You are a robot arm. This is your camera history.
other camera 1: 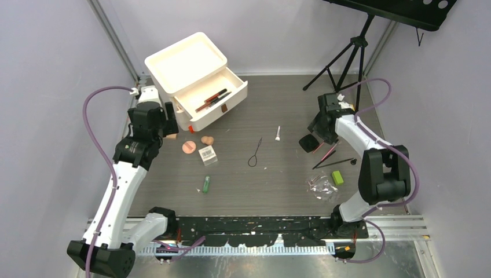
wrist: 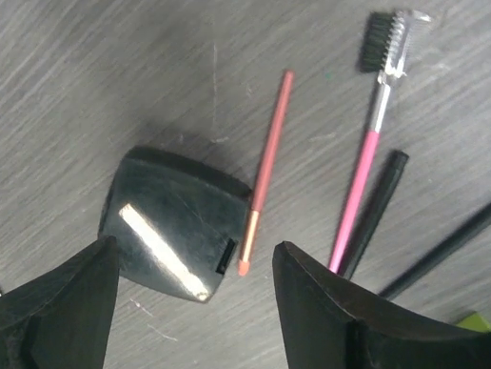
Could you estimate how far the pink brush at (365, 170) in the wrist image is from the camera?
19.5 cm.

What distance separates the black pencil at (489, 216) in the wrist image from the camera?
20.2 cm.

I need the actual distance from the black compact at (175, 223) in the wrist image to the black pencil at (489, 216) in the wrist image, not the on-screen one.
14.6 cm.

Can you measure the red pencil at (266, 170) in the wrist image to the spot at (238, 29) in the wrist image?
6.5 cm.

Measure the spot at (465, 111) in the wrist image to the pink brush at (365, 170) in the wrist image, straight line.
4.8 cm.

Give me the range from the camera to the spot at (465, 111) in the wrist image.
19.0 cm.

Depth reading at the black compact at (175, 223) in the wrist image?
19.2 cm.

